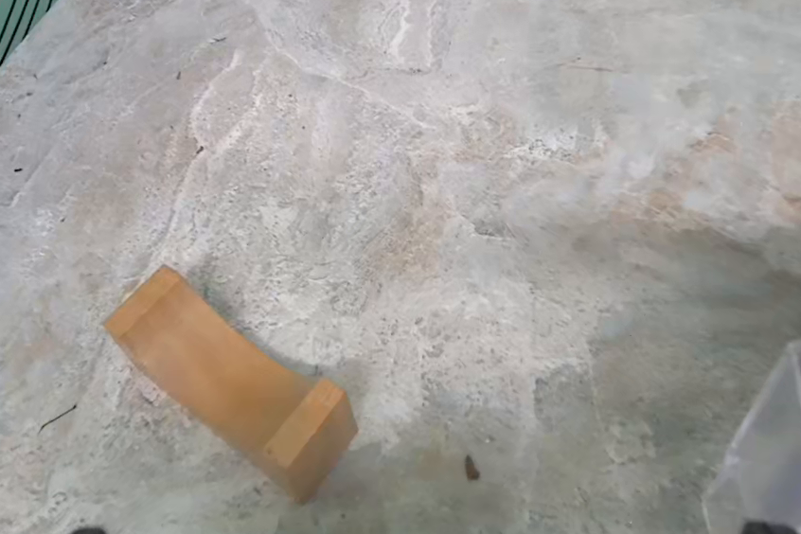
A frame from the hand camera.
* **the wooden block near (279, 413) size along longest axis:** 0.078m.
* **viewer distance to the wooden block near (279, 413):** 0.179m.
